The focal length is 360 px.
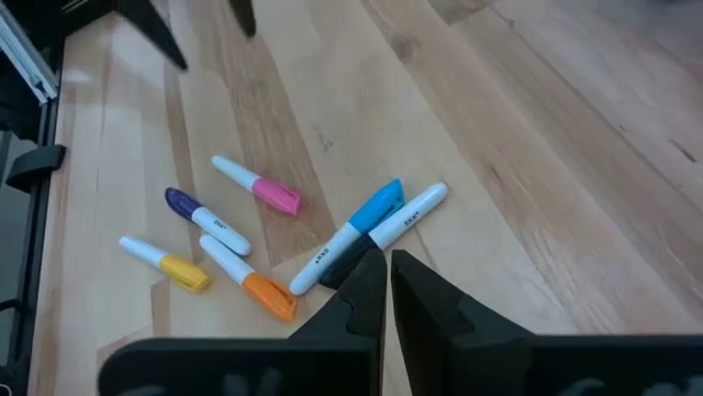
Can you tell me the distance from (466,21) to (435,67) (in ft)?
0.15

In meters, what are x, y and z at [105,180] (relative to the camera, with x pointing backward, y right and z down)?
(-0.298, -0.208, -0.016)

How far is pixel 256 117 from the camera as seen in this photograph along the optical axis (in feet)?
0.91

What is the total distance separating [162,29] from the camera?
0.15 metres

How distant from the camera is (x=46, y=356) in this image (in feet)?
0.78

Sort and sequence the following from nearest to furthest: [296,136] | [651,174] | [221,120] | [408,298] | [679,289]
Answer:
[408,298]
[679,289]
[651,174]
[296,136]
[221,120]

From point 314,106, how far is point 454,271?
155 mm

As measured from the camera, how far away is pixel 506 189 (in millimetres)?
197

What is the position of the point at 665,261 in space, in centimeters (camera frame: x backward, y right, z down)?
(-16.2, 14.3, 2.8)

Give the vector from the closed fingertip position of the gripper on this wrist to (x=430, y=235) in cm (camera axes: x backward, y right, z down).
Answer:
(-8.9, 3.3, 0.2)

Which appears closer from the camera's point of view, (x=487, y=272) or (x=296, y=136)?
(x=487, y=272)

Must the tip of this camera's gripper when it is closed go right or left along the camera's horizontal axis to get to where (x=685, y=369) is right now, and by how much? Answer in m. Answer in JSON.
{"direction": "right", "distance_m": 0.023}

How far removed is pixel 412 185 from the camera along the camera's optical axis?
0.21m

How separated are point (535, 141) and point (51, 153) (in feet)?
1.32

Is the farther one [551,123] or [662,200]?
[551,123]

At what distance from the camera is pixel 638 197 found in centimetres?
17.6

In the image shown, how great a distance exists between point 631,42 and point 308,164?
8.37 inches

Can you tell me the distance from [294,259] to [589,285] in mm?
155

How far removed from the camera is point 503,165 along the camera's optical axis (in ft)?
0.67

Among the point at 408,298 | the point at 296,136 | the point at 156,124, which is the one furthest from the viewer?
the point at 156,124

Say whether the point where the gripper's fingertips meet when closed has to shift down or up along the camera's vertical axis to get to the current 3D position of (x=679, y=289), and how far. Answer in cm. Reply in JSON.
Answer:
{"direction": "down", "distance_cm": 2.1}

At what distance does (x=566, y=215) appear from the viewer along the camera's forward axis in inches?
7.17

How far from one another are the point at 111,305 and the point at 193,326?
2.87 inches

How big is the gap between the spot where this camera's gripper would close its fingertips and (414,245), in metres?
0.09

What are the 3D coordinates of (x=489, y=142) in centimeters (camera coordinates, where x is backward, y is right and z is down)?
(-21.2, 8.2, -3.4)

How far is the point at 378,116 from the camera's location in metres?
0.24
